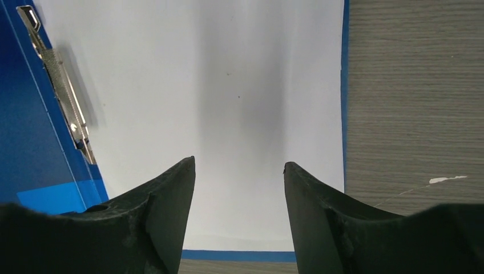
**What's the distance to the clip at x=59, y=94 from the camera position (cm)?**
Its depth is about 19.0cm.

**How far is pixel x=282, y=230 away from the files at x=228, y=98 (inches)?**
About 5.3in, straight-line.

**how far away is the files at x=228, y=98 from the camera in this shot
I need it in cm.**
That's 19.2cm.

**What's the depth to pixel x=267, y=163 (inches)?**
Estimated at 8.2in.

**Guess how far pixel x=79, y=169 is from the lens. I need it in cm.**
About 23.7cm.

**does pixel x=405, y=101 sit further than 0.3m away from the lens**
No.

